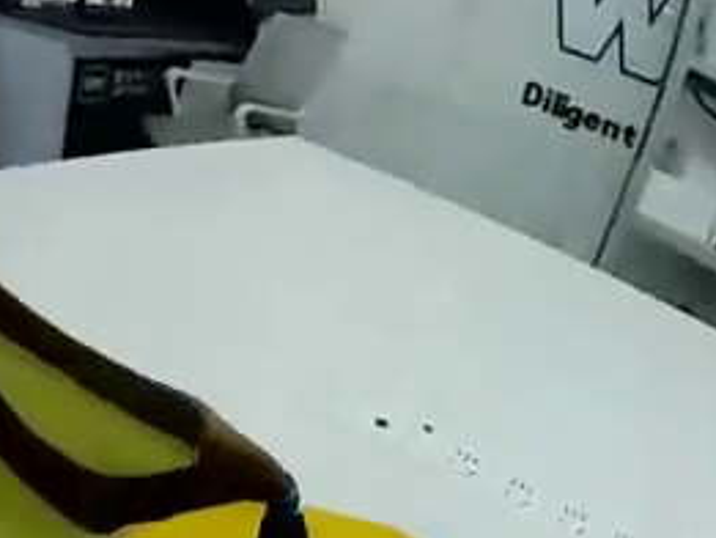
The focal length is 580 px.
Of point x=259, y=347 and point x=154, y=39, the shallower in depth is point x=259, y=347.
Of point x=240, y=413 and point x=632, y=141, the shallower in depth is point x=240, y=413.
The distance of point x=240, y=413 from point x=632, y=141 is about 8 feet.
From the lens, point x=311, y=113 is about 7 feet away.
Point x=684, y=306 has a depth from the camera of 7 feet.
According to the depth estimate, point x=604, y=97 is 7 feet from the camera.
